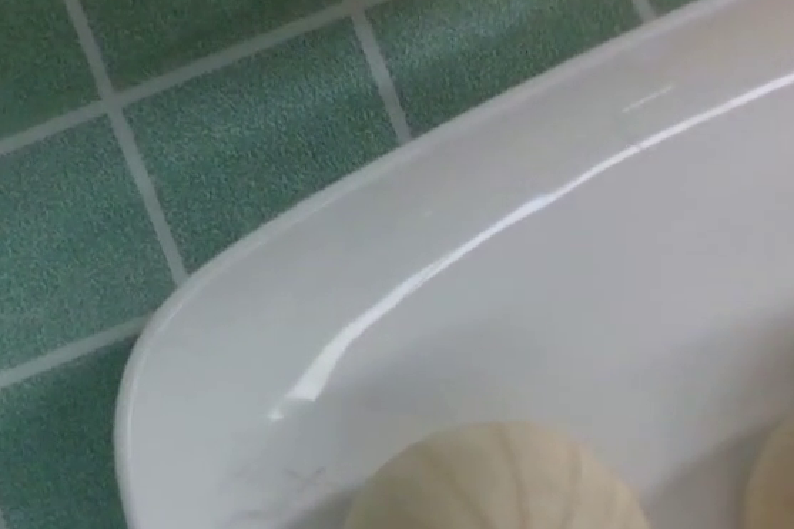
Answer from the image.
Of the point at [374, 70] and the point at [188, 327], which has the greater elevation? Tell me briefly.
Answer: The point at [188, 327] is higher.
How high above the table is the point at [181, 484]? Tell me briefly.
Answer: It's 0.8 in up.
